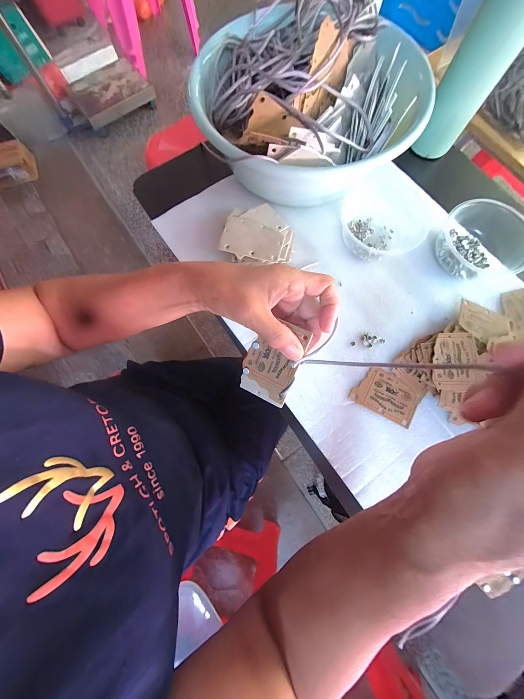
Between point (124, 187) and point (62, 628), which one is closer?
point (62, 628)

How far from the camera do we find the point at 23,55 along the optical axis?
46.38 inches

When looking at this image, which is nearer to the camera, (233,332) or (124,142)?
(233,332)

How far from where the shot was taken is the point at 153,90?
1.41 meters

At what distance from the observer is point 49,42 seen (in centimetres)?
127.0

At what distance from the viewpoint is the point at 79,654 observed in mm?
132

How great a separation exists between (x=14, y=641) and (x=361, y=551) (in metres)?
0.20

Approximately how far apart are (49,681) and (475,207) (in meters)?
0.56

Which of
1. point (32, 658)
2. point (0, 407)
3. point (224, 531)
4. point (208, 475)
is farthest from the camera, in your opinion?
point (224, 531)

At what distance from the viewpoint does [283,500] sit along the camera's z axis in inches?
36.59

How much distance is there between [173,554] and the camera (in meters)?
0.22

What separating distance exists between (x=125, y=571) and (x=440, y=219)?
535 mm

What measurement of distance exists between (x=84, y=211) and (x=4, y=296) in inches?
66.25

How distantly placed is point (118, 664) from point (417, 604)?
0.18 metres

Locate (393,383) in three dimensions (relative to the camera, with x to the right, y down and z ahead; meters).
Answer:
(0.169, 0.044, 0.304)

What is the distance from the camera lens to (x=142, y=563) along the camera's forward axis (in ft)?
0.60

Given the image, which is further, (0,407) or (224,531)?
(224,531)

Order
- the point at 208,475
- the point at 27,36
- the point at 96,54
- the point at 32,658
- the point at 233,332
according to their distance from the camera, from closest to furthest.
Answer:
the point at 32,658 → the point at 233,332 → the point at 208,475 → the point at 27,36 → the point at 96,54

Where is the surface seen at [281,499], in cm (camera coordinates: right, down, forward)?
(7.9, 59.3, 93.5)

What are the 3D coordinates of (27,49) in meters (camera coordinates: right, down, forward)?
(-1.195, -1.533, 1.205)

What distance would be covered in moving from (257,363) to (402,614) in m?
0.20

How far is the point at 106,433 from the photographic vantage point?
23.1 centimetres

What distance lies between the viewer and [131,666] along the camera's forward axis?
0.14m
